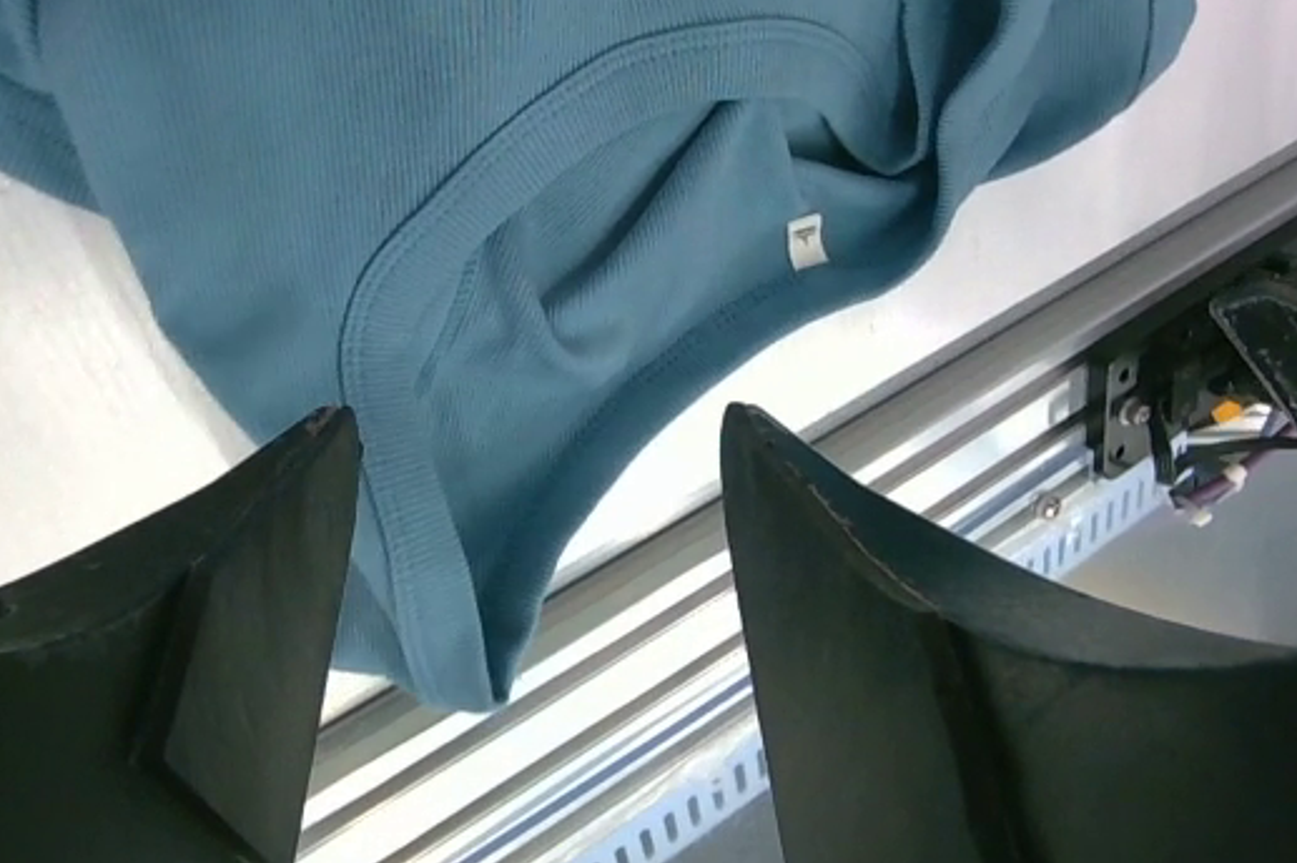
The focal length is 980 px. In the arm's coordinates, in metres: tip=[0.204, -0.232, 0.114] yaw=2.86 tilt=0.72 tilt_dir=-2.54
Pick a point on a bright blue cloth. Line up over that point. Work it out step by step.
Bright blue cloth: pixel (452, 36)
Spot straight below the gripper: (356, 280)
Offset right in the picture ≈ 0.017 m
Offset up in the picture ≈ 0.053 m
Picture right, in the arm's axes = (cos(yaw), sin(yaw)) = (cos(2.86), sin(2.86)) = (-0.961, 0.278)
Picture up, in the arm's axes = (-sin(yaw), cos(yaw)) = (-0.278, -0.961)
Move = offset right · picture right + offset up · picture up = 0.017 · (-0.961, 0.278) + 0.053 · (-0.278, -0.961) = (-0.031, -0.046) m
Goal = tip + move = (0.204, -0.232) + (-0.031, -0.046) = (0.173, -0.278) m
Length of the move = √((-0.031)² + (-0.046)²) = 0.055 m
Lined up already (within 0.02 m)? 0.055 ≥ 0.02, so no
